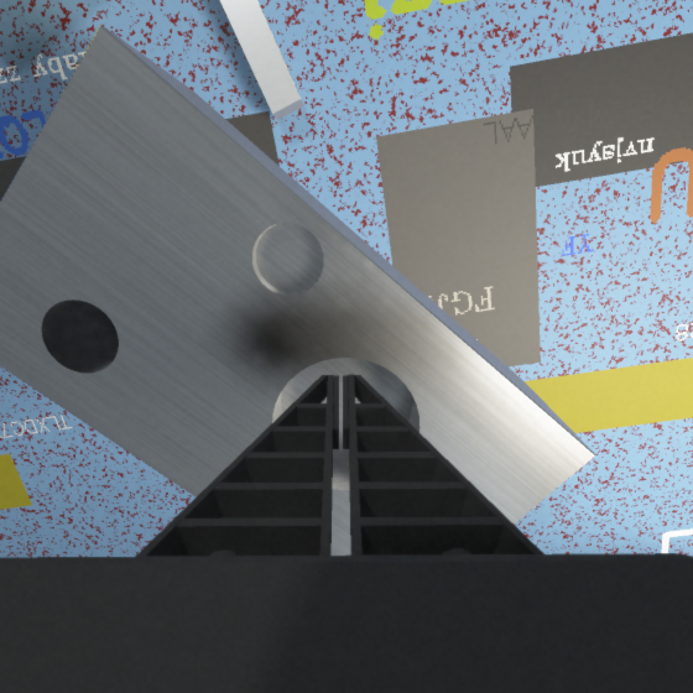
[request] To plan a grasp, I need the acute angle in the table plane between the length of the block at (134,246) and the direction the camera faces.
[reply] 52°
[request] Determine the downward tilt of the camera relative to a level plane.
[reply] 72°
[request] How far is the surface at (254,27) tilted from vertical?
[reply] 90°
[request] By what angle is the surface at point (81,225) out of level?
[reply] 0°
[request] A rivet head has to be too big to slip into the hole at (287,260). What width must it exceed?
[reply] 2.2 cm
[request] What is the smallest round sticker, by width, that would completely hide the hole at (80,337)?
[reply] 2.5 cm
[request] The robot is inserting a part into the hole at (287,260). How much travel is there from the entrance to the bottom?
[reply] 0.5 cm
